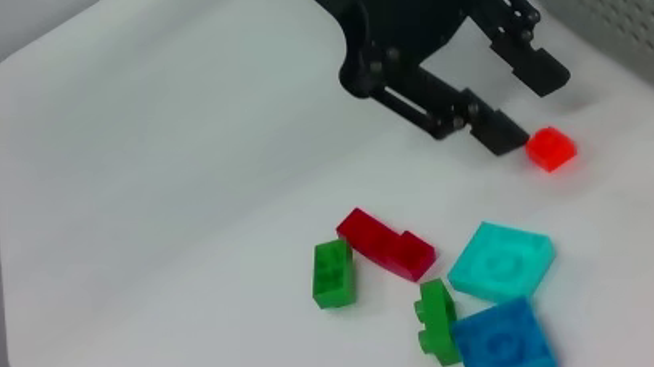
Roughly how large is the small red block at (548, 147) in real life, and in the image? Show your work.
Physical size: about 1.9 cm
Edges: (534, 133), (565, 164)
Size in the image = sqrt((565 - 534)^2 + (164 - 133)^2) = 44 px
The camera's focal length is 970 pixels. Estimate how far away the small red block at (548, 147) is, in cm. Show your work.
Depth = focal length * physical size / size in the image = 970 * 1.9 / 44 = 41.9 cm
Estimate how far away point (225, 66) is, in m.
0.651
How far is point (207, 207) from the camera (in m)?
0.541
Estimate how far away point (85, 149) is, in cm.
65.5
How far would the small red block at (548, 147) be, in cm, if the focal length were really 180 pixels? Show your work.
Depth = focal length * physical size / size in the image = 180 * 1.9 / 44 = 7.8 cm
